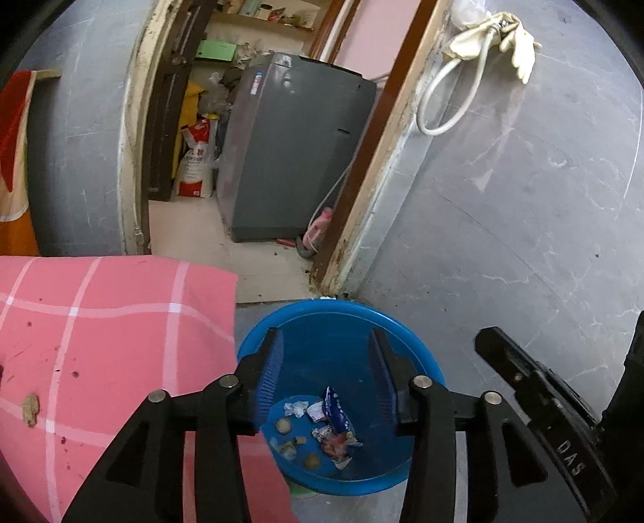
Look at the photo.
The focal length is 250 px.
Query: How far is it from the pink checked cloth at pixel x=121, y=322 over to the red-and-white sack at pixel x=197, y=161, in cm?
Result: 138.0 cm
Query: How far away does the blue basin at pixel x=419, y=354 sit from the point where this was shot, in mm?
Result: 330 mm
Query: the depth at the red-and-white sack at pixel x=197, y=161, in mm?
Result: 1199 mm
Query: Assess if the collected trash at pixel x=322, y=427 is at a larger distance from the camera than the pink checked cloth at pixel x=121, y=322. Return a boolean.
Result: true
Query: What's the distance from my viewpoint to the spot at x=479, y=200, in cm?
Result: 55.4 cm
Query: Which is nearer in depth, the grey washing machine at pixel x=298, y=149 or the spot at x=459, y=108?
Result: the spot at x=459, y=108
